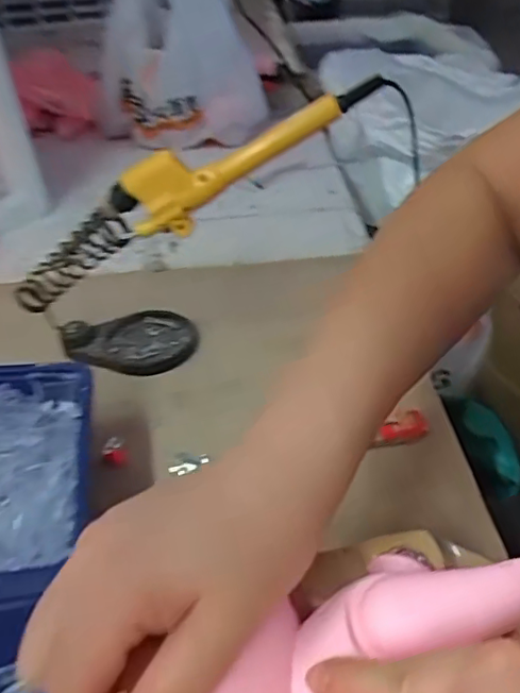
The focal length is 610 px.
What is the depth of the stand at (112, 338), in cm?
42.3
